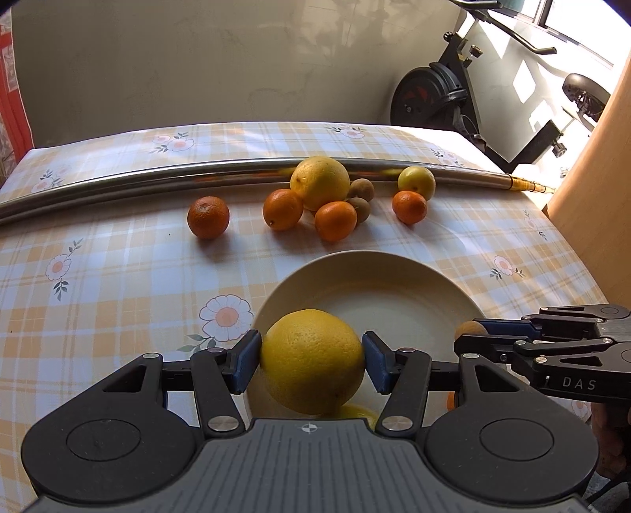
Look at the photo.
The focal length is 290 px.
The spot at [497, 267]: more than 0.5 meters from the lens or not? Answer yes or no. no
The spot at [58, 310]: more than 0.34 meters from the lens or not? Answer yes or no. no
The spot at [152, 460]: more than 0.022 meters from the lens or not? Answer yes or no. yes
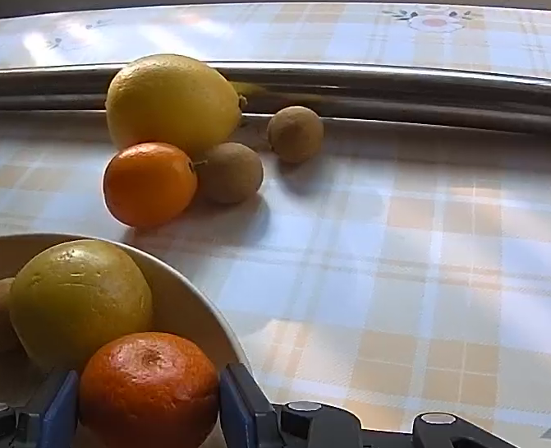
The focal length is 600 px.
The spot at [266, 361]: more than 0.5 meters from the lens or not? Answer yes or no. no
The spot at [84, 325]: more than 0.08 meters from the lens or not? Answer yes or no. yes
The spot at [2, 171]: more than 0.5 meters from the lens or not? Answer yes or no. no
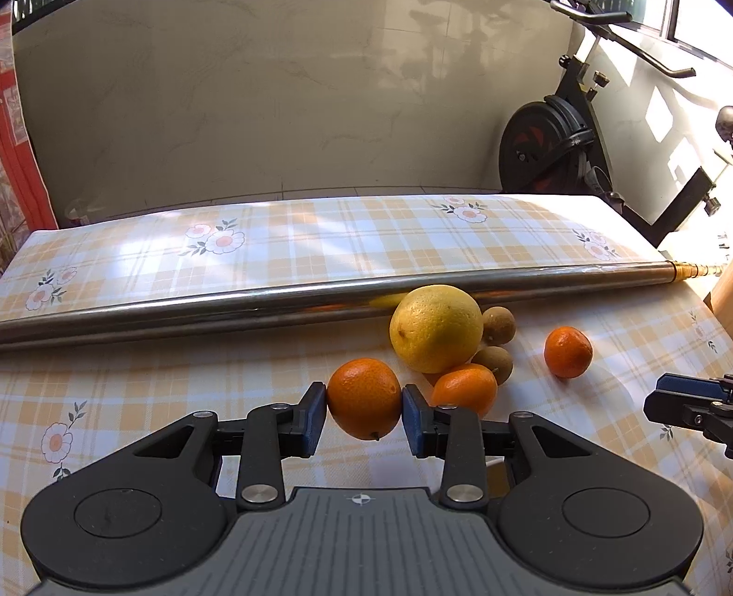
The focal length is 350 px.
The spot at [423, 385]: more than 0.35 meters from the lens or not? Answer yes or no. no
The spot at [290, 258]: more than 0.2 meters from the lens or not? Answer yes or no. yes
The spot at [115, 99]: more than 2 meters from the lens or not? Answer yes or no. no
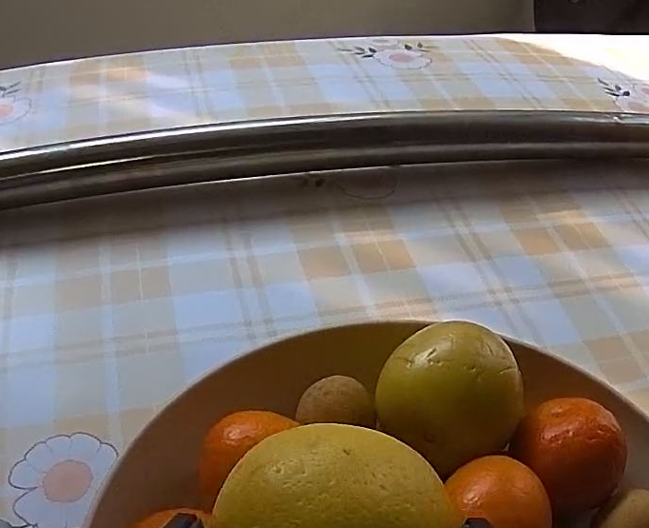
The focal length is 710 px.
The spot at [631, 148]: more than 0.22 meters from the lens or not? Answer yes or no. yes
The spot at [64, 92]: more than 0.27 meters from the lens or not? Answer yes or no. yes
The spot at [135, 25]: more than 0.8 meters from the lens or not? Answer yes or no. yes
